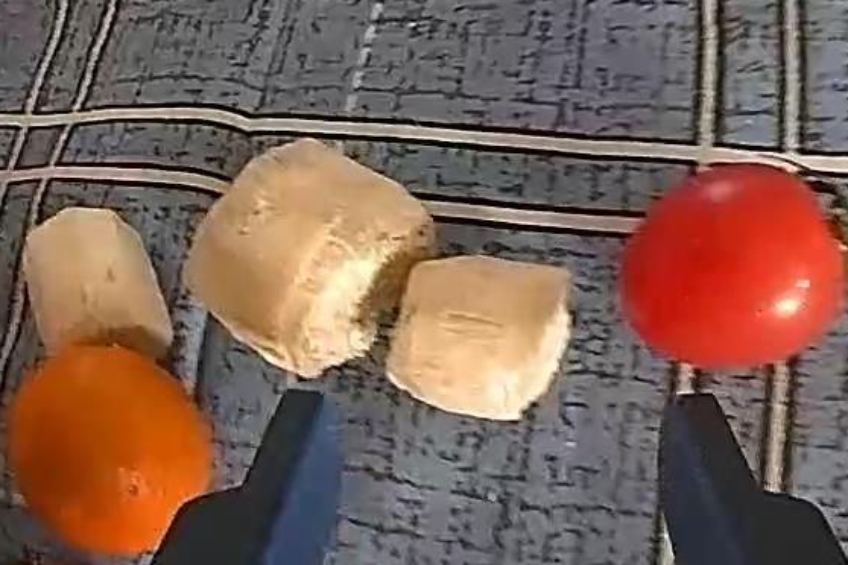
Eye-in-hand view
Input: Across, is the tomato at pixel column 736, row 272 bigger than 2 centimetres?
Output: Yes
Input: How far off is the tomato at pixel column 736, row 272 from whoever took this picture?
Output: Approximately 13.1 centimetres
